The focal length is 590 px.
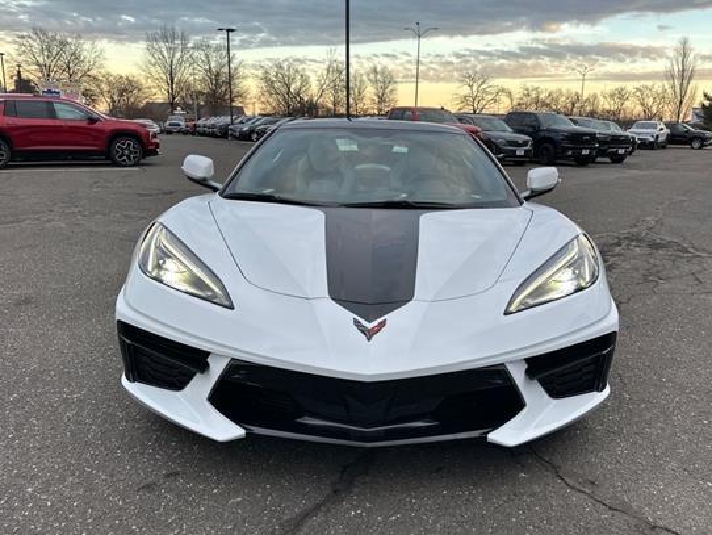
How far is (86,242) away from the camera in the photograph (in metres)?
6.55

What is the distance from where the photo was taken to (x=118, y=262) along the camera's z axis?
5.68 metres

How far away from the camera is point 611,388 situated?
305 cm

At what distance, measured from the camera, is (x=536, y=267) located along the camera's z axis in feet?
7.94

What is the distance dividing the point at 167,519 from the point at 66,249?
485 centimetres

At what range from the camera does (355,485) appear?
7.44 ft

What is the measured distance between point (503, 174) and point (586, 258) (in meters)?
1.11

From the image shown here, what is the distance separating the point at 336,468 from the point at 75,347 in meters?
2.05

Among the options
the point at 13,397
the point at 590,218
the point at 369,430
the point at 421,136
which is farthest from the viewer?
the point at 590,218

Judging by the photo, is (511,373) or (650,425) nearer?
(511,373)

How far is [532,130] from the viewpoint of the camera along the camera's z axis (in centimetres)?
1941

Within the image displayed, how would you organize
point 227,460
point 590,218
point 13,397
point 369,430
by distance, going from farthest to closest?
1. point 590,218
2. point 13,397
3. point 227,460
4. point 369,430

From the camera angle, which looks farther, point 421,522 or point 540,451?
point 540,451

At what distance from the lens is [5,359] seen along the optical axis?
343 centimetres

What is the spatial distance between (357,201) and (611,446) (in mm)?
1675

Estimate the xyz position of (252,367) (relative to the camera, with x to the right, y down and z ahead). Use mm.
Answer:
(-358, 348, 2074)

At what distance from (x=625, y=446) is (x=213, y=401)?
5.77 feet

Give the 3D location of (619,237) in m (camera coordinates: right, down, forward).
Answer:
(3.26, -0.37, 7.21)

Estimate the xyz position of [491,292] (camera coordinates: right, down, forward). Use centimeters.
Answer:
(52, 10, 226)

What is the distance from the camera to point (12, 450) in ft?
8.26

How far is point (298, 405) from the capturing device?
6.83ft

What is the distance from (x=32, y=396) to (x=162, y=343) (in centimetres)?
120

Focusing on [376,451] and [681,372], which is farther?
[681,372]
